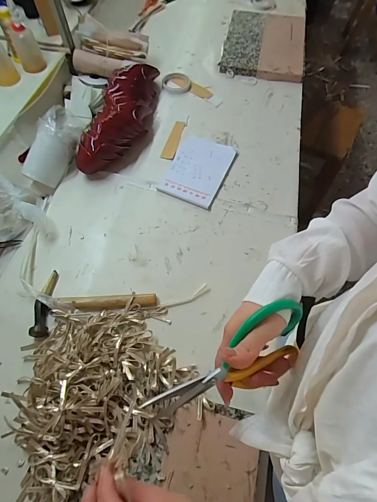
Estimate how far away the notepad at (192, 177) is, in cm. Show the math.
Edges: (212, 141), (182, 199)
True size ~ 17.7 cm
Size in the image = sqrt((212 - 182)**2 + (199 - 141)**2) = 65 px
Focal length ~ 290 px
Depth = focal length * true size / size in the image = 290 * 17.7 / 65 = 79.0 cm
